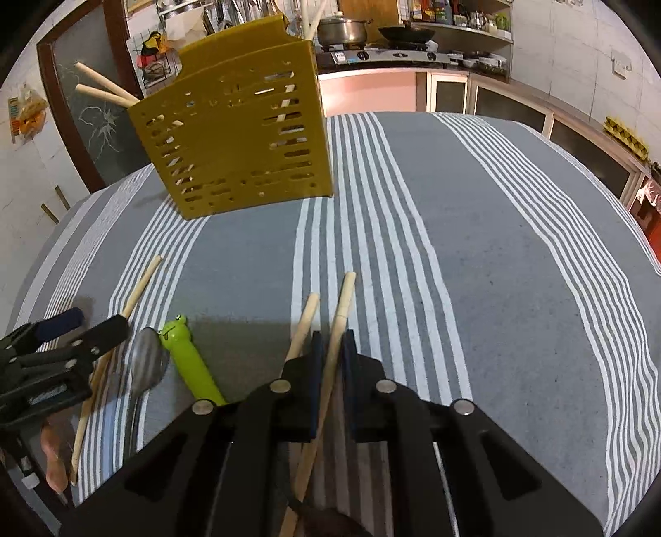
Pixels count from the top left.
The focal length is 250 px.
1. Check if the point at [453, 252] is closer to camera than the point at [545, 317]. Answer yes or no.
no
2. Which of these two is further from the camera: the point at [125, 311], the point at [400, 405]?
the point at [125, 311]
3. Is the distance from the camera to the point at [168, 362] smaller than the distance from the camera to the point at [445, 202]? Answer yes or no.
yes
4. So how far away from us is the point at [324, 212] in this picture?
19.1 centimeters
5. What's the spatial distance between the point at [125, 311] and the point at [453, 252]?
24.7 centimeters
